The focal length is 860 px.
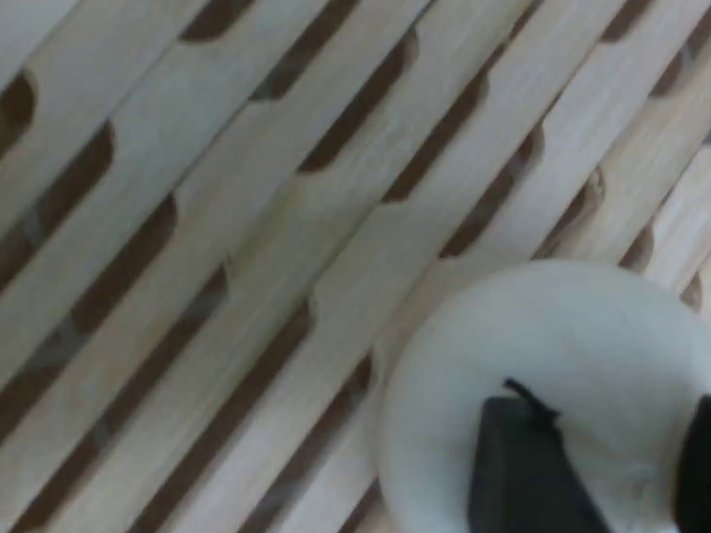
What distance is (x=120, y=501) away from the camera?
0.128 meters

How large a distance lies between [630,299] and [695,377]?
1.3 centimetres

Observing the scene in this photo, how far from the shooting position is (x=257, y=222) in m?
0.136

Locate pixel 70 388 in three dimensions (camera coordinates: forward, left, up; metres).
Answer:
(0.125, 0.042, -0.018)

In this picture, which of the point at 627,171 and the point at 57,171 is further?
the point at 627,171

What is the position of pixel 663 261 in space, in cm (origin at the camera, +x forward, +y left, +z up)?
(16.3, -5.6, 0.1)

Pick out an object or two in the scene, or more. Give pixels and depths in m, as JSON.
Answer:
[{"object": "slats", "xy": [194, 183], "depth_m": 0.133}]

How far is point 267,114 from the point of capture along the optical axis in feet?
0.450

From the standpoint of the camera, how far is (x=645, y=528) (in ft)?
0.386

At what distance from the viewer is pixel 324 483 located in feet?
0.457

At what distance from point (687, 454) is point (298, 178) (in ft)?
0.224

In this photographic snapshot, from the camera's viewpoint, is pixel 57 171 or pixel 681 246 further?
pixel 681 246

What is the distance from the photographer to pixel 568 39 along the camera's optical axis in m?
0.158

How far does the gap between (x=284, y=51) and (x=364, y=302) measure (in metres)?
0.043

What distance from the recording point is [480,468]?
116mm

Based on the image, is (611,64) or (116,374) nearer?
(116,374)

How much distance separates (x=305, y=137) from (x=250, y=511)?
60 millimetres

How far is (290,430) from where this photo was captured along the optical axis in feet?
0.451
